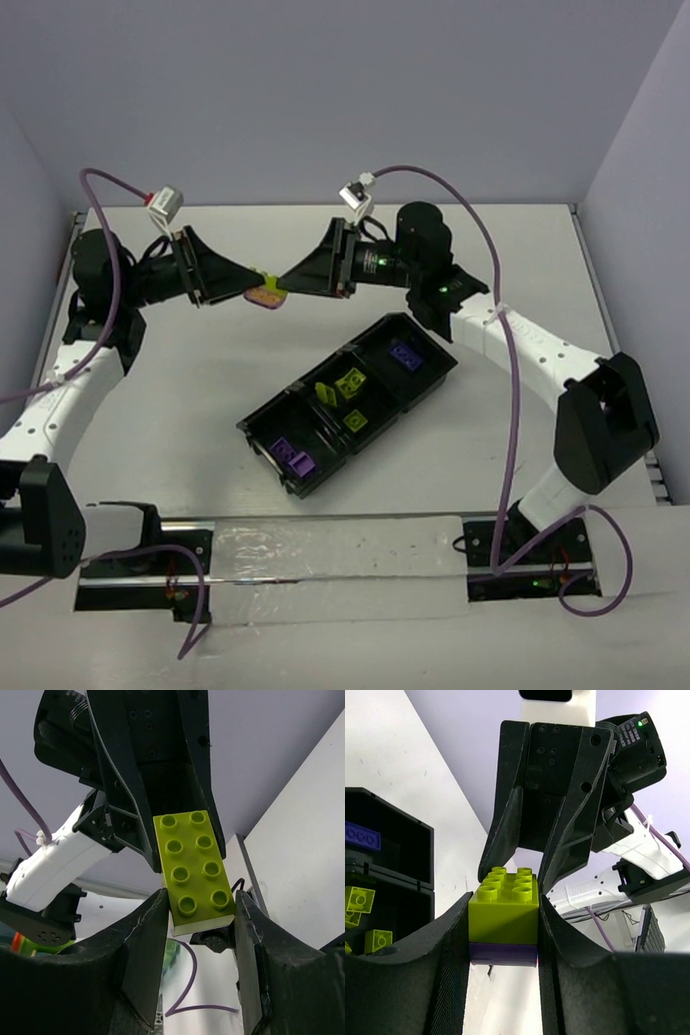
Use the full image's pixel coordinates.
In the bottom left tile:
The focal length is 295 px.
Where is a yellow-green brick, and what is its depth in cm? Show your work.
Pixel: (192, 868)
Opposite edges: (180, 813), (207, 929)
Span in pixels = √((207 − 180)² + (929 − 813)²) = 119 px
True span ≈ 6.6 cm
Distance = focal length × true span / span in pixels = 295 × 6.6 / 119 = 16.4 cm
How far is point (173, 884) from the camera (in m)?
0.14
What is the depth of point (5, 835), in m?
0.71
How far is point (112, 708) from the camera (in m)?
0.17
